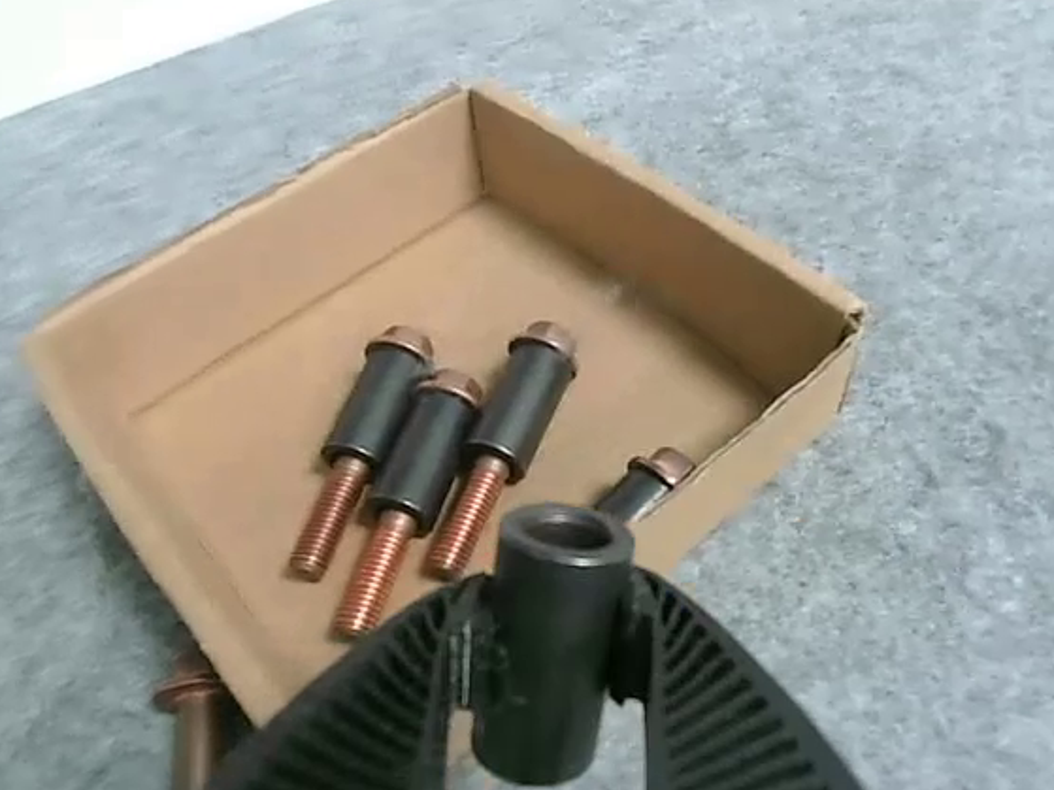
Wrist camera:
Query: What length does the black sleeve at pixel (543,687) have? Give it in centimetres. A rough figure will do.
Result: 4 cm
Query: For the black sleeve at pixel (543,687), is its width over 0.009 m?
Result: Yep
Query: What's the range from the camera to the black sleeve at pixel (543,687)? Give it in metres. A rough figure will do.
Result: 0.12 m
